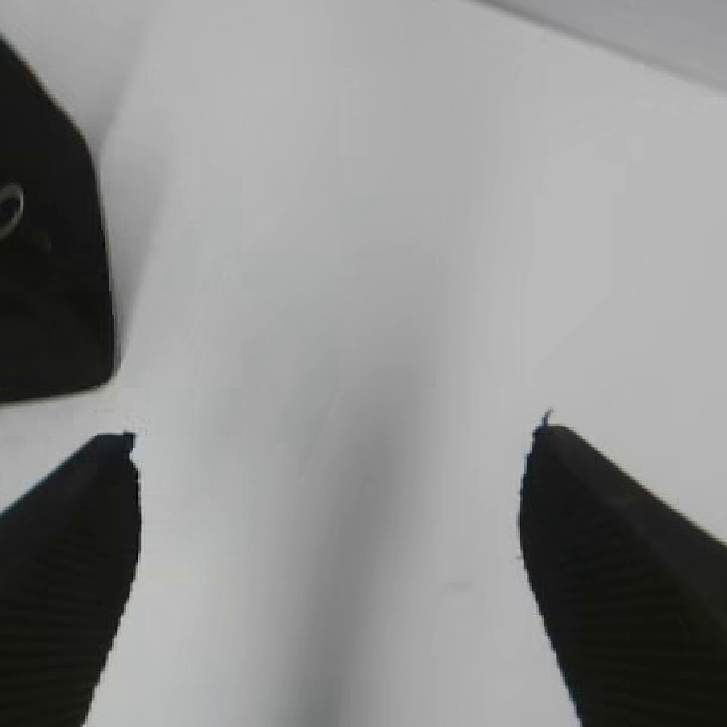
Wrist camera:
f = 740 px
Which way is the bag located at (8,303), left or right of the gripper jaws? left
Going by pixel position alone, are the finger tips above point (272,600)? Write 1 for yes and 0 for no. 1
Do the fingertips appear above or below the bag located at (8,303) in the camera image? below
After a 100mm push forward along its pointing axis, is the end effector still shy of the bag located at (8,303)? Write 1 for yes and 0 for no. 1
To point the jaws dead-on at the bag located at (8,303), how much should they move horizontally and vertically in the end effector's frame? left: 160mm, then down: 68mm
